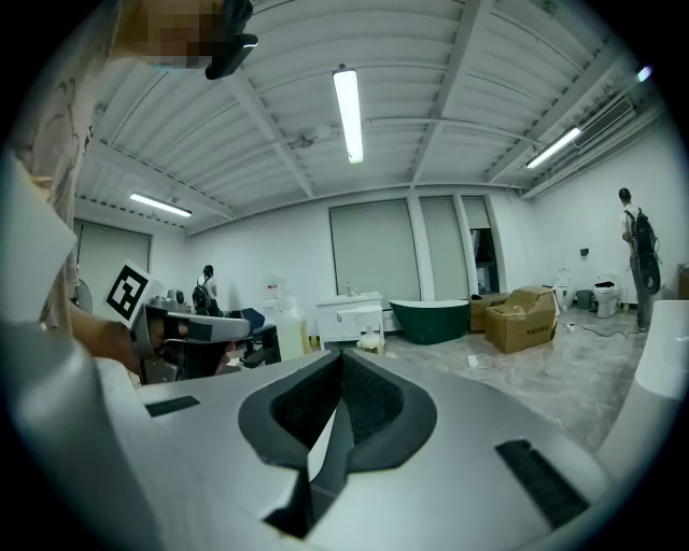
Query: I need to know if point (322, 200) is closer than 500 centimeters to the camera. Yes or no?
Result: yes
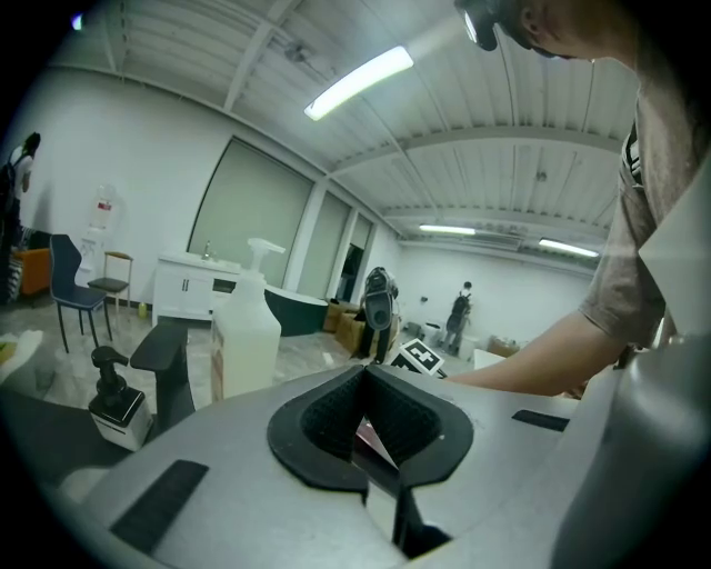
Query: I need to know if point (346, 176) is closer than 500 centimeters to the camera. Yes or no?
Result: yes
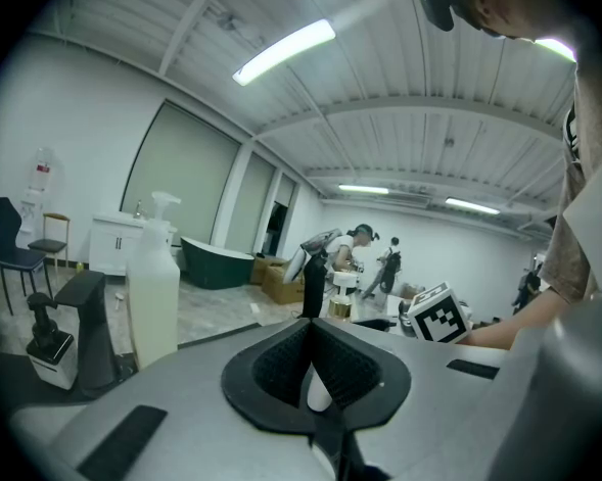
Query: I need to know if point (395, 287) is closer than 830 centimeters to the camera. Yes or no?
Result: yes
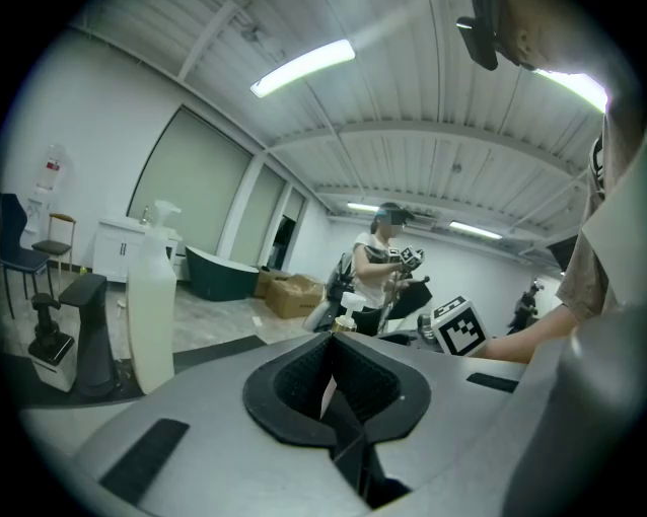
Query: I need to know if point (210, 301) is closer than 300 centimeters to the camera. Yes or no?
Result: yes
